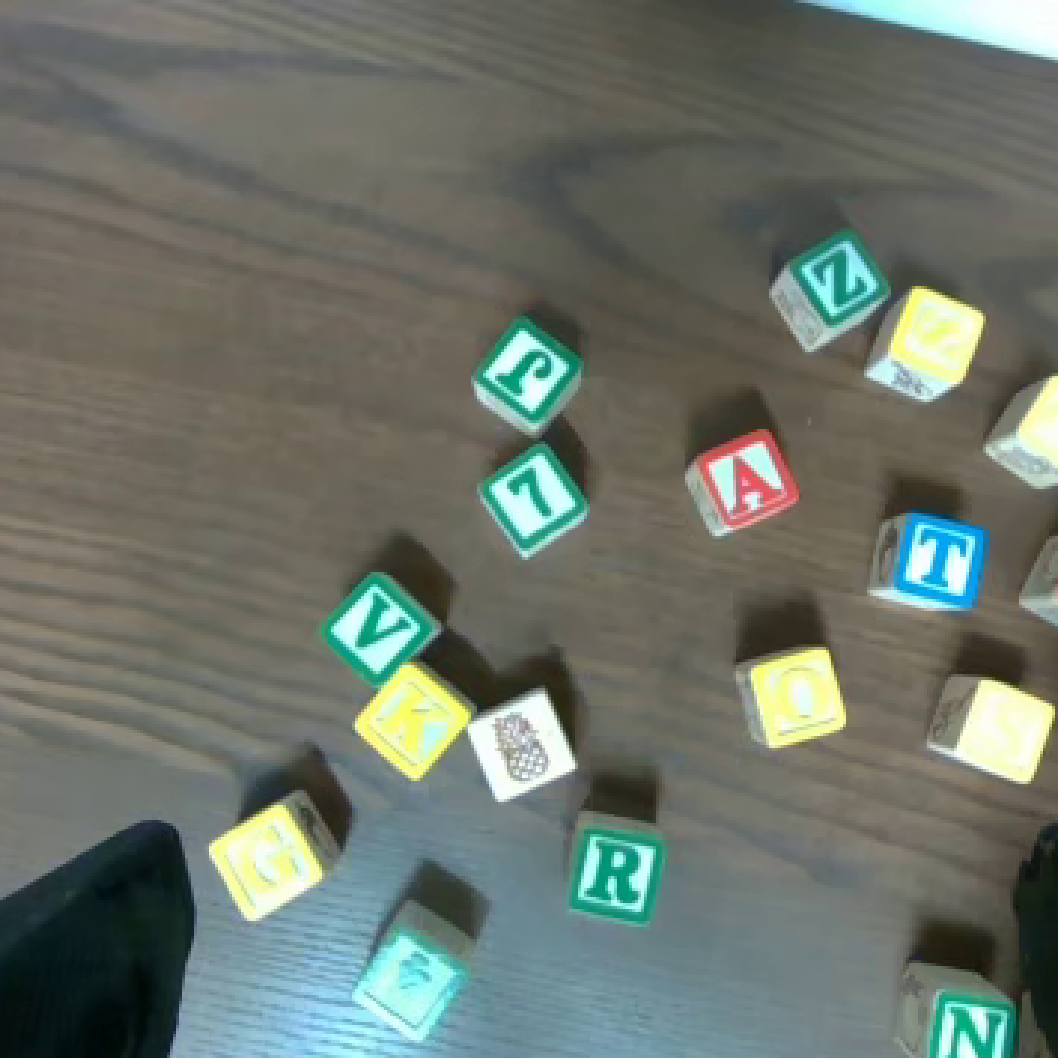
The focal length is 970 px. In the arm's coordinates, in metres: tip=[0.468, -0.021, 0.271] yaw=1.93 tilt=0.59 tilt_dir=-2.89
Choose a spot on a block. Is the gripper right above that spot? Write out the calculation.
Block: at (1050, 433)
Going straight down, the gripper lands at: (538, 726)
Gap right in the picture ≈ 0.189 m
Gap up in the picture ≈ 0.108 m
Picture right, in the arm's axes = (cos(yaw), sin(yaw)) = (cos(1.93), sin(1.93)) = (-0.352, 0.936)
Picture up, in the arm's axes = (-sin(yaw), cos(yaw)) = (-0.936, -0.352)
Move = gap right · picture right + gap up · picture up = 0.189 · (-0.352, 0.936) + 0.108 · (-0.936, -0.352) = (-0.168, 0.139) m
Goal = tip + move = (0.468, -0.021) + (-0.168, 0.139) = (0.300, 0.118) m
Distance to move = √((-0.168)² + 0.139²) = 0.218 m
Lined up (within 0.02 m)? 0.218 ≥ 0.02, so no
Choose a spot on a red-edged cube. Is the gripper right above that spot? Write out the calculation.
Red-edged cube: at (746, 493)
Going straight down, the gripper lands at: (538, 726)
Gap right in the picture ≈ 0.074 m
Gap up in the picture ≈ 0.084 m
Picture right, in the arm's axes = (cos(yaw), sin(yaw)) = (cos(1.93), sin(1.93)) = (-0.352, 0.936)
Picture up, in the arm's axes = (-sin(yaw), cos(yaw)) = (-0.936, -0.352)
Move = gap right · picture right + gap up · picture up = 0.074 · (-0.352, 0.936) + 0.084 · (-0.936, -0.352) = (-0.105, 0.040) m
Goal = tip + move = (0.468, -0.021) + (-0.105, 0.040) = (0.363, 0.019) m
Distance to move = √((-0.105)² + 0.040²) = 0.112 m
Lined up (within 0.02 m)? 0.112 ≥ 0.02, so no
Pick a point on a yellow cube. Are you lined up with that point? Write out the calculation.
Yellow cube: at (415, 716)
Going straight down, the gripper lands at: (538, 726)
Gap right in the picture ≈ -0.043 m
Gap up in the picture ≈ 0.003 m
Picture right, in the arm's axes = (cos(yaw), sin(yaw)) = (cos(1.93), sin(1.93)) = (-0.352, 0.936)
Picture up, in the arm's axes = (-sin(yaw), cos(yaw)) = (-0.936, -0.352)
Move = gap right · picture right + gap up · picture up = -0.043 · (-0.352, 0.936) + 0.003 · (-0.936, -0.352) = (0.012, -0.041) m
Goal = tip + move = (0.468, -0.021) + (0.012, -0.041) = (0.480, -0.062) m
Distance to move = √(0.012² + (-0.041)²) = 0.043 m
Lined up (within 0.02 m)? 0.043 ≥ 0.02, so no
